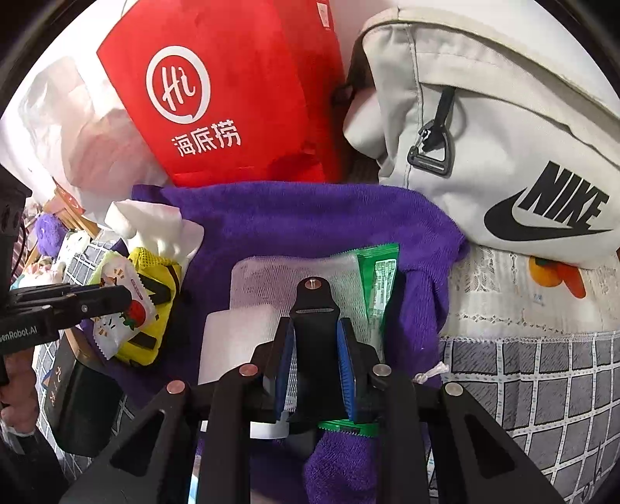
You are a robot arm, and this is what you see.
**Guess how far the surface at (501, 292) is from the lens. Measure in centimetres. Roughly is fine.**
14cm from the camera.

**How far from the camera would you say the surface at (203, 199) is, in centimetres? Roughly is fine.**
That's 24cm.

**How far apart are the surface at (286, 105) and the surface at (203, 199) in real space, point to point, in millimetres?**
About 147mm.

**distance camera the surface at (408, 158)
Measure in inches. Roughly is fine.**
6in from the camera.

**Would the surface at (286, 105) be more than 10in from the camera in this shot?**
no

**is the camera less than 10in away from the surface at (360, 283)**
yes

